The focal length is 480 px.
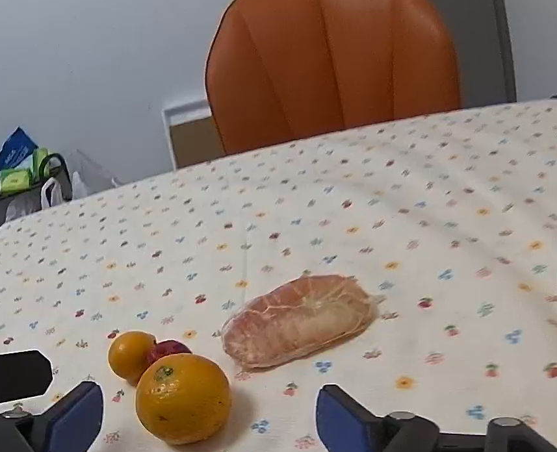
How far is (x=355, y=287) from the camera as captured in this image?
23.1 cm

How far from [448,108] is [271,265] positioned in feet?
2.078

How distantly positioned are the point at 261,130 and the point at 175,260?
2.064ft

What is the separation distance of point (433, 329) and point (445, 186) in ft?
0.474

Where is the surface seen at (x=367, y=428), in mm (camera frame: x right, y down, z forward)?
(20, 43, 96)

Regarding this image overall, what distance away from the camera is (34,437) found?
0.081m

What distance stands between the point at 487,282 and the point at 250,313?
119 millimetres

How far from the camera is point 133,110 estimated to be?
1828 mm

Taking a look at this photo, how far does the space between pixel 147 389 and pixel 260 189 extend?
0.238 meters

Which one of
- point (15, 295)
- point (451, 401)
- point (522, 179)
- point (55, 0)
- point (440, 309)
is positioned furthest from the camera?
point (55, 0)

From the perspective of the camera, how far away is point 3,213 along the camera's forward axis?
1809 millimetres

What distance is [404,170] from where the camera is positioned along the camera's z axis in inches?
14.36

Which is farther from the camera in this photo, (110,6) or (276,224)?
(110,6)

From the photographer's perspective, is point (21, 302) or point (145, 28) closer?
point (21, 302)

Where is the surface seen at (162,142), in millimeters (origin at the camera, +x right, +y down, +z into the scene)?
(-453, -338, 1880)

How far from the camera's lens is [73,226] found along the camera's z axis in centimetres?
44.0

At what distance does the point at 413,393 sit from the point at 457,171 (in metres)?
0.206

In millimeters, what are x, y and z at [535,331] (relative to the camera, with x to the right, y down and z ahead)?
(114, 42, 188)

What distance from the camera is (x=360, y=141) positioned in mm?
445

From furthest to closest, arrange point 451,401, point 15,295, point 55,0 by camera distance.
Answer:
point 55,0 → point 15,295 → point 451,401

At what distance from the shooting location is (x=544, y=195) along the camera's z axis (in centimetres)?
28.9

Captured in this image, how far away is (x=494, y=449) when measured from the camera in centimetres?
7.6

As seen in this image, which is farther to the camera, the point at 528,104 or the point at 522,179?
the point at 528,104
